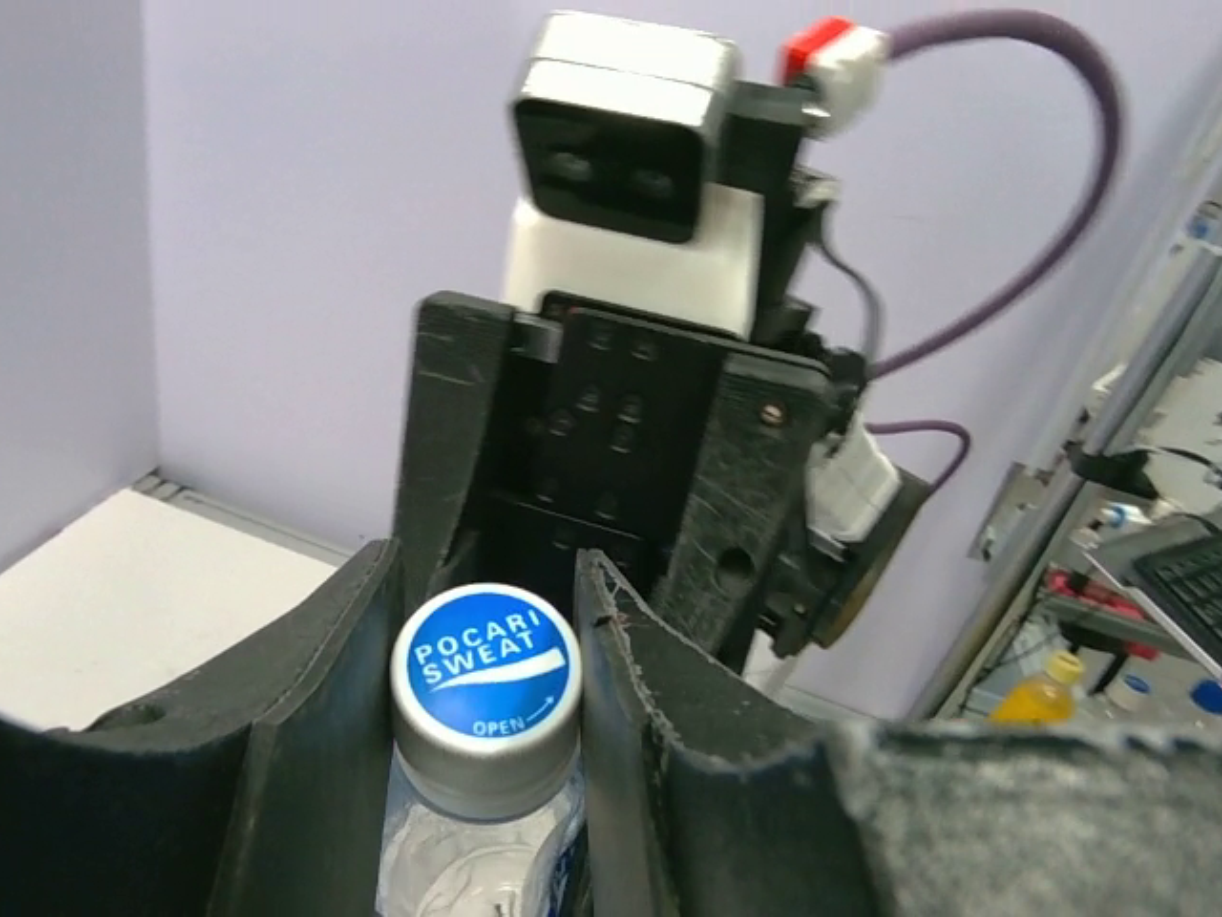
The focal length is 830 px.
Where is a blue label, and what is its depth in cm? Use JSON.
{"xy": [487, 654], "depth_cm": 12.5}
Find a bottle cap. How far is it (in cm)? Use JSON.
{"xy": [1062, 667], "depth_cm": 79.0}
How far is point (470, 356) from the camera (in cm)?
19.7
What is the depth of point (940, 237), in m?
0.780
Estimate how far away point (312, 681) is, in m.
0.085
